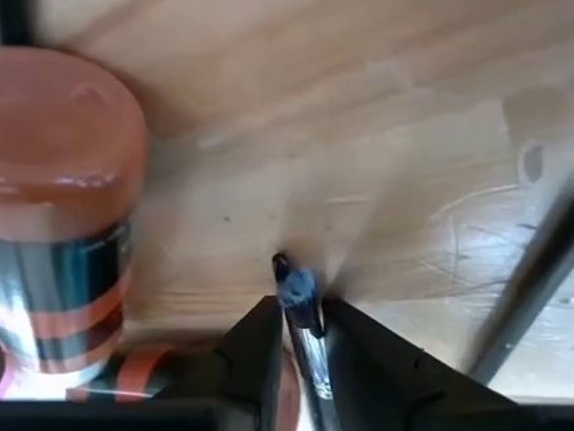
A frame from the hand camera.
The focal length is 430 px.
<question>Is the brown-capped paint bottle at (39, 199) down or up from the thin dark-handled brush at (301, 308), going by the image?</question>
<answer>up</answer>
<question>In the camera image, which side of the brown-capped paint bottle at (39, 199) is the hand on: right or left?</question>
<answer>right</answer>
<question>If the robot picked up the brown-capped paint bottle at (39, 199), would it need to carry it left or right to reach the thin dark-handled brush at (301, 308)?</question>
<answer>right</answer>
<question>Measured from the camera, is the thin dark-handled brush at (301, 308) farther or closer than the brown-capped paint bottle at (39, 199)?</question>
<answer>farther</answer>
